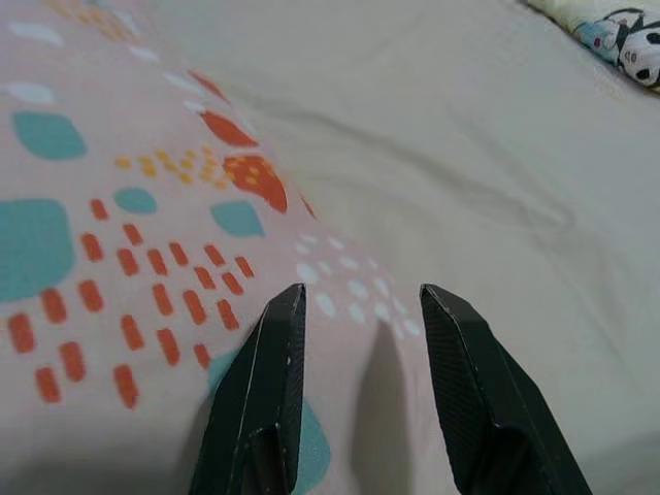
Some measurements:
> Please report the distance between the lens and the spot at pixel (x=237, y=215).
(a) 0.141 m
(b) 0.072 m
(a) 0.141 m
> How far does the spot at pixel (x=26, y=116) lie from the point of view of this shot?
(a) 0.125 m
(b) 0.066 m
(a) 0.125 m
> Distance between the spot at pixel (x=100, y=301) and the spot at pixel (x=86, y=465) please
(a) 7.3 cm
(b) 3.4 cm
(b) 3.4 cm
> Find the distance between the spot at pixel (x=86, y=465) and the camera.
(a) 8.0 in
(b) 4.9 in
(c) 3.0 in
(c) 3.0 in
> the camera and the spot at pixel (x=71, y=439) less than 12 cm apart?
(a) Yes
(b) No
(a) Yes
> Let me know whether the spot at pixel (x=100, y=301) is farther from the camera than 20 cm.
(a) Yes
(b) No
(b) No
